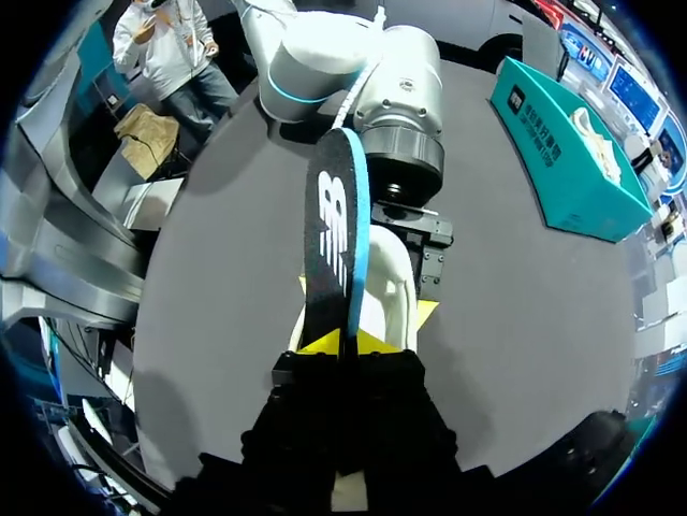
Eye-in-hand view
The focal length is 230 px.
What is the distance between the camera and point 257,303? Report lengths in centimetres. Answer: 23.4
What is the distance between the camera and point 467,375? Report lengths in centimetres. Answer: 19.0
What is the distance between the camera and point 203,147? Report lengths in centimetres. Answer: 35.6
What is the distance between the camera and point 438,297? Report lengths in centimetres. Answer: 18.6
What is the distance between the camera and point 362,117? Report lengths in centimetres. Answer: 20.4
What is the distance between the camera and point 204,373? Report lengths in centimetres. Answer: 20.1
What's the depth to point 206,119? Report lengths in centimetres. Answer: 94.8
